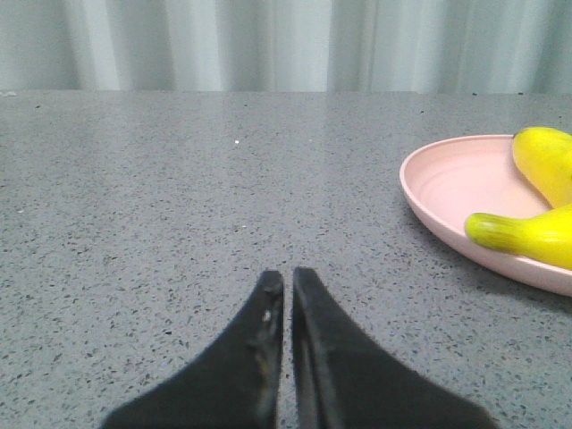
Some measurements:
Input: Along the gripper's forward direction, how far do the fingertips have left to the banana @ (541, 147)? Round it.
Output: The banana @ (541, 147) is 20 centimetres ahead.
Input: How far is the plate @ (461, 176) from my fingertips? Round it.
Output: I estimate 27 centimetres.
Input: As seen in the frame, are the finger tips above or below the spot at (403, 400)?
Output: In the frame, the finger tips are above the spot at (403, 400).
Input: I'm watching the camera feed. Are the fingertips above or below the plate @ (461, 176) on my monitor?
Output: The fingertips appear below the plate @ (461, 176) in the shot.
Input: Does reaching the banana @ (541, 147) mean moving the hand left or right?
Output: The banana @ (541, 147)? right.
